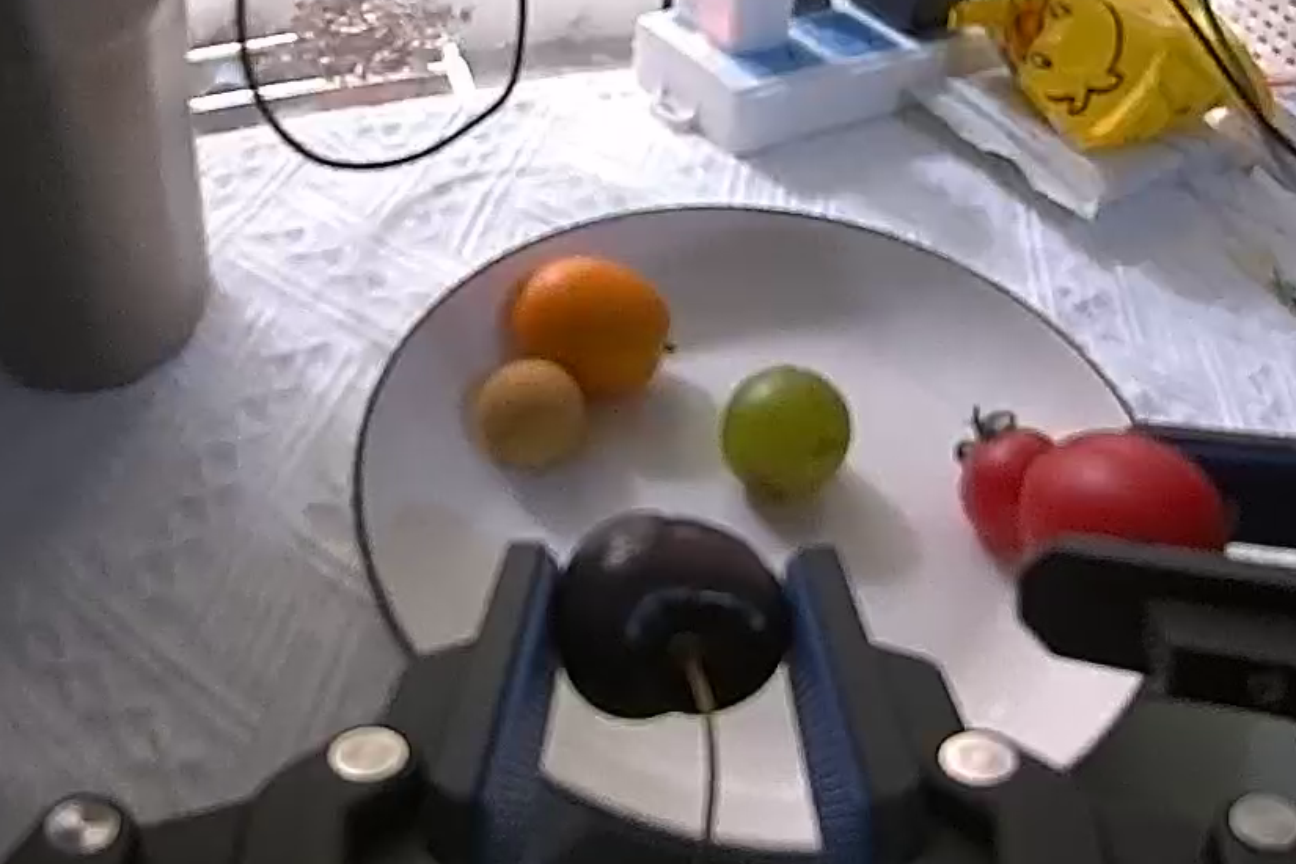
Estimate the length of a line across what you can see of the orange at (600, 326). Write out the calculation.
True span ≈ 3.7 cm
Edges: (524, 280), (659, 363)
Apparent span = √((659 - 524)² + (363 - 280)²) = 158 px
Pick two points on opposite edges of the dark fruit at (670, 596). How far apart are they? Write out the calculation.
True span ≈ 2.4 cm
Edges: (670, 517), (670, 712)
Apparent span = 712 - 517 = 195 px
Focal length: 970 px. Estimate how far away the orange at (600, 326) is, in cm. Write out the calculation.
Depth = focal length × true span / apparent span = 970 × 3.7 / 158 = 22.7 cm
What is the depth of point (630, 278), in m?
0.23
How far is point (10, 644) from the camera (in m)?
0.17
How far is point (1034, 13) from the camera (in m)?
0.33
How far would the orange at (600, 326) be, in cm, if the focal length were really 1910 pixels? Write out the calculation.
Depth = focal length × true span / apparent span = 1910 × 3.7 / 158 = 44.7 cm
